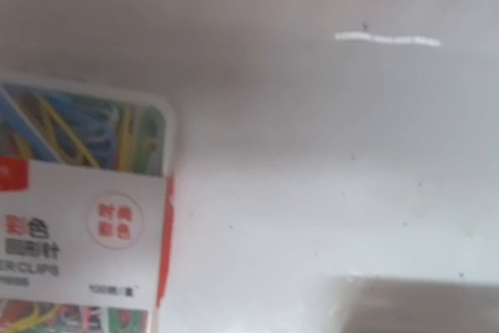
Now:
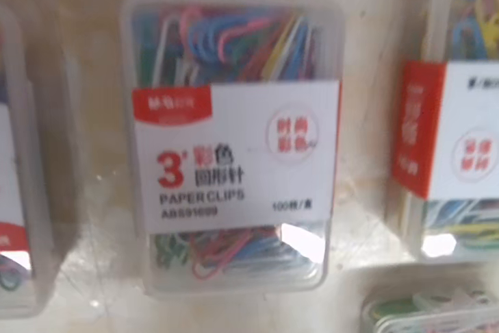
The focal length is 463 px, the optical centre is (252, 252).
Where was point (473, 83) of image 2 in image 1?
out of view
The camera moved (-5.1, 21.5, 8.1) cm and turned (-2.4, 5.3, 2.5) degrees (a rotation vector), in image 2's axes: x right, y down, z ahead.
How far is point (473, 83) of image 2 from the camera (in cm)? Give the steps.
In image 1: out of view, so can't triangulate
Depth ≈ 11.6 cm
